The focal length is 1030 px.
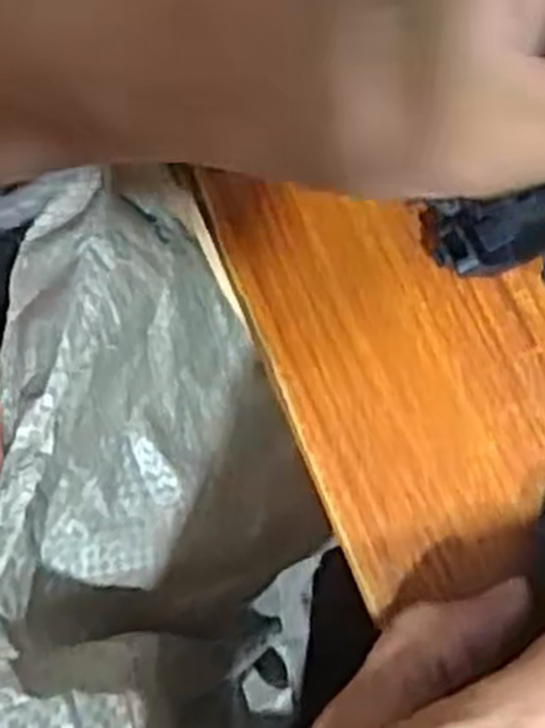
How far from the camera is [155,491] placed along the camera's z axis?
0.38m

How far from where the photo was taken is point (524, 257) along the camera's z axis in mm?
257

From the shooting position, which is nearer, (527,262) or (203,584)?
(527,262)

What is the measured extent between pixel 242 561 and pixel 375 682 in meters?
0.19

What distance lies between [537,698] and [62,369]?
17.1 cm

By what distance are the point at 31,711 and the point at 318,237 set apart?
0.469 ft

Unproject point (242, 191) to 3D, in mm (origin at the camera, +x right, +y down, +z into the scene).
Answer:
(-8, -47, 279)

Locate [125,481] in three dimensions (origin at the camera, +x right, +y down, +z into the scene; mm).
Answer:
(-50, 39, 372)

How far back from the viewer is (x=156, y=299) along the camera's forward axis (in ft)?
1.16

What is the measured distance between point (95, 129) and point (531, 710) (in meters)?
0.13

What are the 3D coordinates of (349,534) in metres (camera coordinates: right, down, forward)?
(0.019, 0.040, 0.254)

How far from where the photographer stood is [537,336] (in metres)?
0.26

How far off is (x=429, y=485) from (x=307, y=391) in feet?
0.13

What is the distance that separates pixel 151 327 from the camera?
0.36m

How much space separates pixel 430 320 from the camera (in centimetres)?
26.3

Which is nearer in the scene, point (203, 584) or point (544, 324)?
point (544, 324)

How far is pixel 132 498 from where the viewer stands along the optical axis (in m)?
0.37

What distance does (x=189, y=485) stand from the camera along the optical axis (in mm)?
389

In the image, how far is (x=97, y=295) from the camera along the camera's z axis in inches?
12.66
